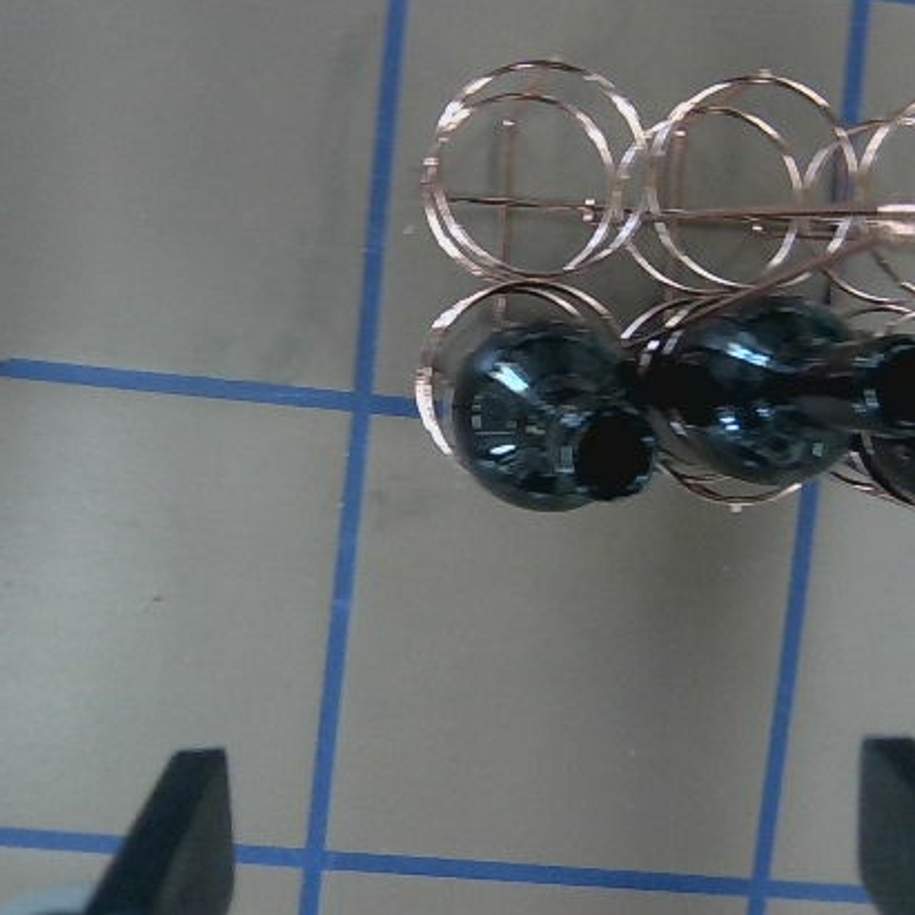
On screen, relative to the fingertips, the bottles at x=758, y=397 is higher.
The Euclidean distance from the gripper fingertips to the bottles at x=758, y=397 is 22.2 centimetres.
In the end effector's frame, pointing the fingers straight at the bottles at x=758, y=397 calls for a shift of 9.0 centimetres to the right and 3.6 centimetres up.
